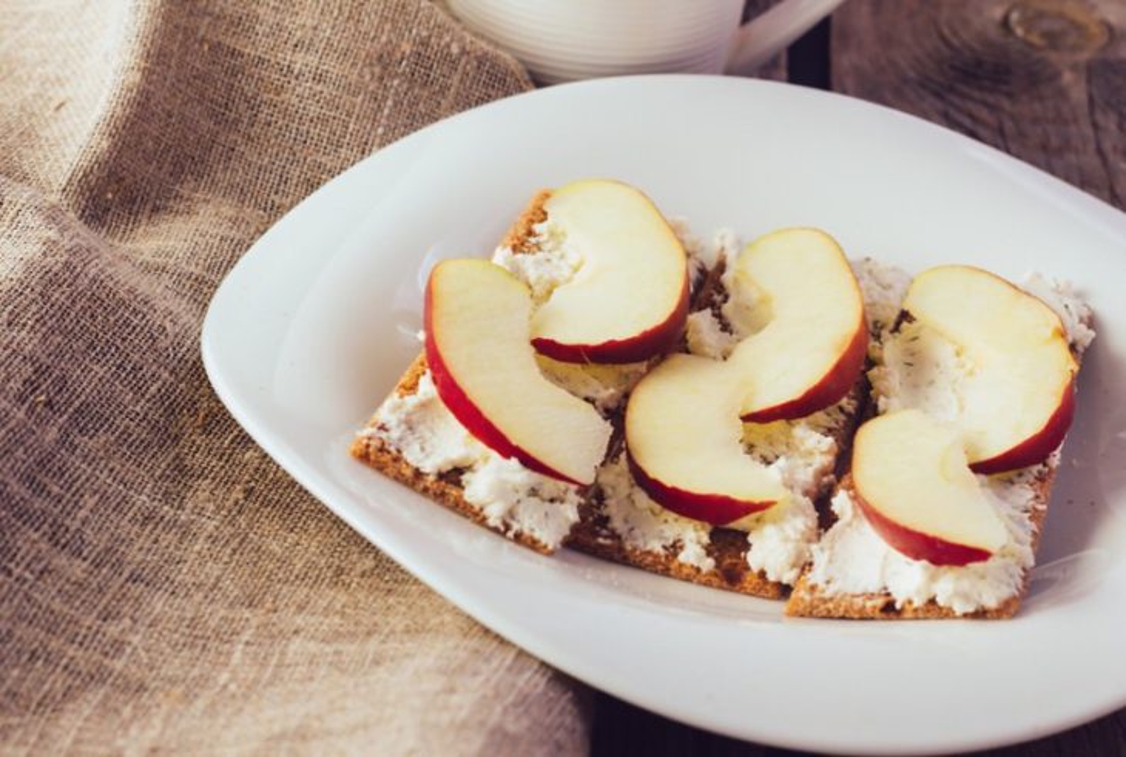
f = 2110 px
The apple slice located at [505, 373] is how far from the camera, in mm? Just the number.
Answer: 561
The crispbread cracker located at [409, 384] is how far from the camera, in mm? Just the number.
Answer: 583
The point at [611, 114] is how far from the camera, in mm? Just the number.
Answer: 698
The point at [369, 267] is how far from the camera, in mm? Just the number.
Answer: 629
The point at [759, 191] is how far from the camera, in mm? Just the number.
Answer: 687
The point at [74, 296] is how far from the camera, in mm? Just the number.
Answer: 607
